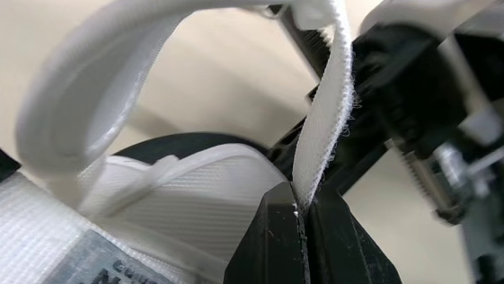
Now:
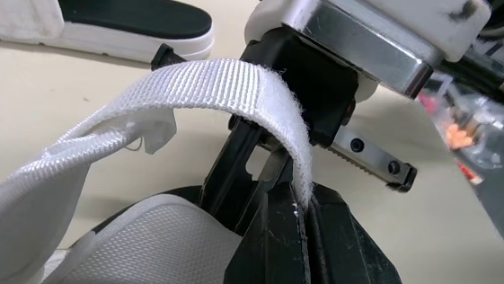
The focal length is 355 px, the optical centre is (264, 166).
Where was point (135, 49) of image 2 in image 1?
out of view
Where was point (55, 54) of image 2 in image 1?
out of view
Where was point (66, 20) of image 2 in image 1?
out of view
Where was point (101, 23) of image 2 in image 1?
out of view
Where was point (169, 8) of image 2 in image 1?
out of view
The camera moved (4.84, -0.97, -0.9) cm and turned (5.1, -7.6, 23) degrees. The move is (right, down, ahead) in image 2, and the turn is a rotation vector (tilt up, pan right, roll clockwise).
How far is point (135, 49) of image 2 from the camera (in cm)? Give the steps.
In image 1: out of view, so can't triangulate
Depth by eye: about 28.8 cm
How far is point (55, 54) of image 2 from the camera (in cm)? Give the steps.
In image 1: out of view, so can't triangulate
Depth by eye: about 28.2 cm
